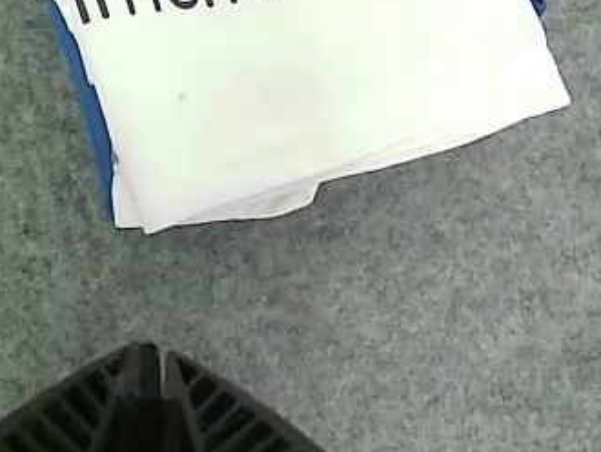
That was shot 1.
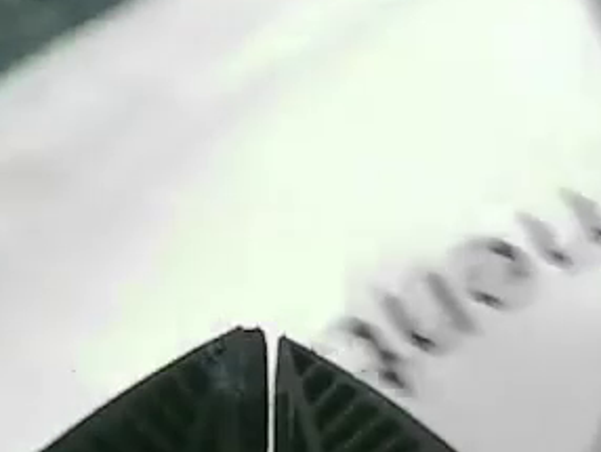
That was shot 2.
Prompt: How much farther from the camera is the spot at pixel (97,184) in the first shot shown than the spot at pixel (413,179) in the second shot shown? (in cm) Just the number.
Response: 8.5

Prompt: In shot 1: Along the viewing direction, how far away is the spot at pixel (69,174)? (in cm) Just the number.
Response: 27.1

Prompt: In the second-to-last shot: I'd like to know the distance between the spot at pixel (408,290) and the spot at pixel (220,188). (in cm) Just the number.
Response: 9.5

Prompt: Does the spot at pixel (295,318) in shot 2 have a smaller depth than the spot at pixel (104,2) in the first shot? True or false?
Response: true

